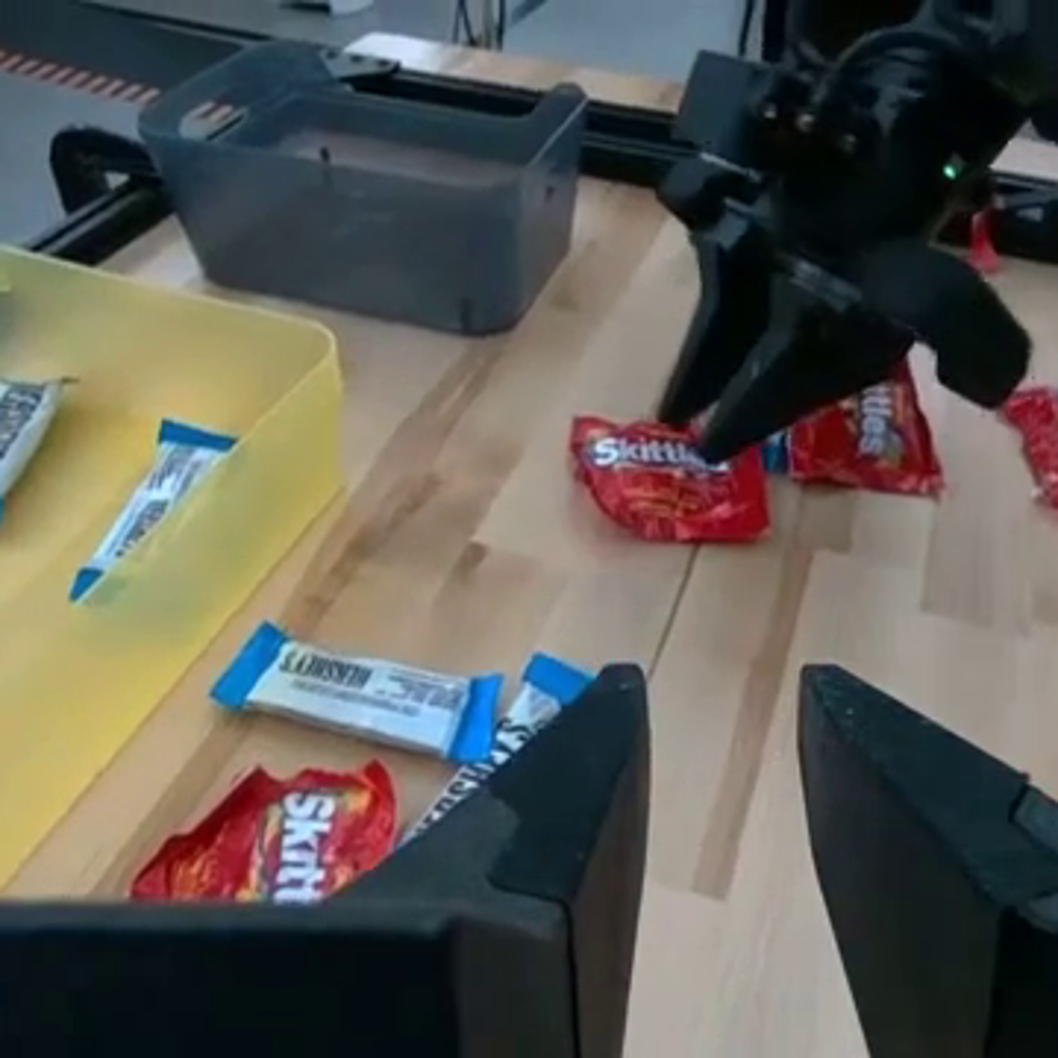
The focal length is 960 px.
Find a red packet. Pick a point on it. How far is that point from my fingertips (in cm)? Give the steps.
Where the fingertips would meet: at (728, 704), depth ≈ 11.0 cm
Red packet: at (295, 836), depth ≈ 27.6 cm
Ahead = object depth − fingertip depth = 27.6 − 11.0 = 16.6 cm
Right of the fingertips ≈ -11.1 cm
Down from the fingertips ≈ 6.8 cm
Straight-line distance = √(ahead² + right² + down²) = √(16.6² + (-11.1)² + 6.8²) = 21.1 cm
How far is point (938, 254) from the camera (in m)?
0.292
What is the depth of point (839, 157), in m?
0.321
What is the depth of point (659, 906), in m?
0.277
